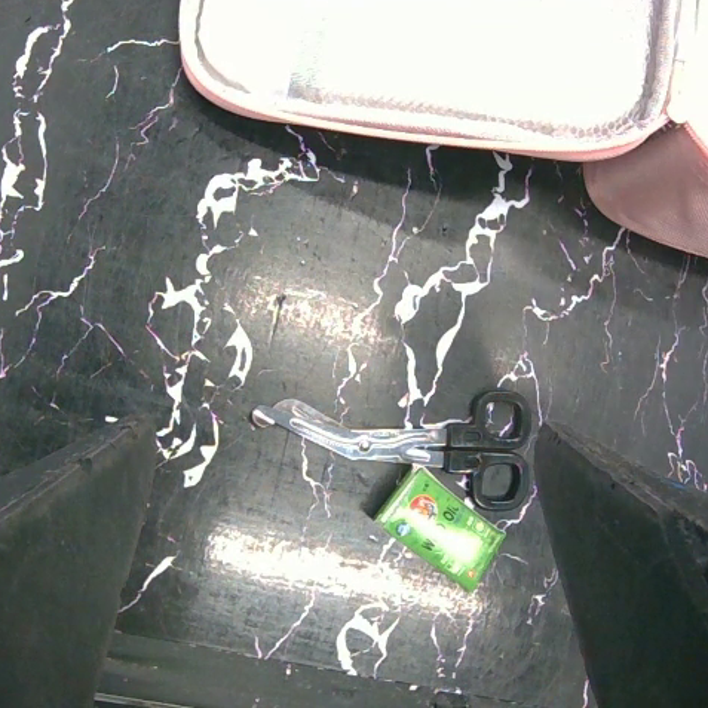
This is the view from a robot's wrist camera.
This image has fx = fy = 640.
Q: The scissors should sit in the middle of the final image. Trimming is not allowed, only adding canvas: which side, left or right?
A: right
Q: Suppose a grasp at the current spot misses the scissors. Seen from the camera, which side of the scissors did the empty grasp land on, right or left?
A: left
